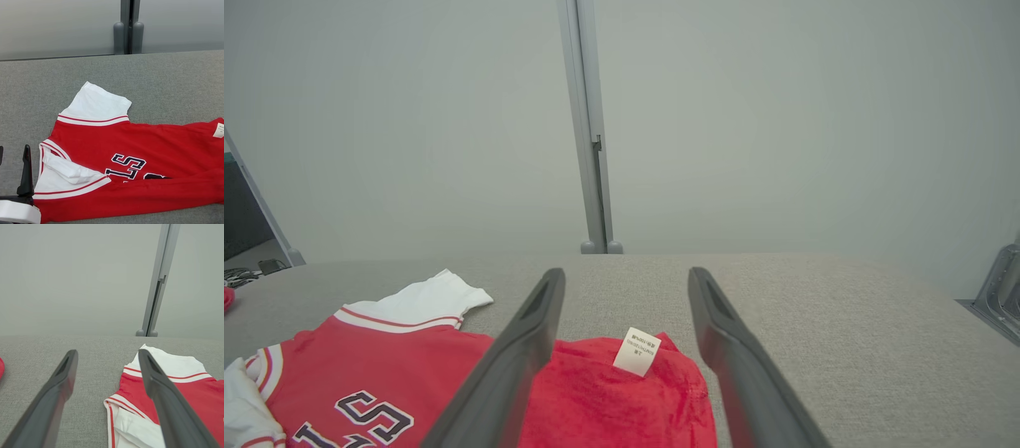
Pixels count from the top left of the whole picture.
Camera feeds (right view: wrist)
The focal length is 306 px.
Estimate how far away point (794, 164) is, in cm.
65.9
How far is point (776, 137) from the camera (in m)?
0.641
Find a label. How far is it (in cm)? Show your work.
Position in the image: (637, 351)
Edges: (628, 371), (645, 333)
Apparent size = √((645 − 628)² + (371 − 333)²) = 42 px
Real size ≈ 3.0 cm
Distance = focal length × real size / apparent size = 306 × 3.0 / 42 = 21.9 cm
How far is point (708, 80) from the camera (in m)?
0.614
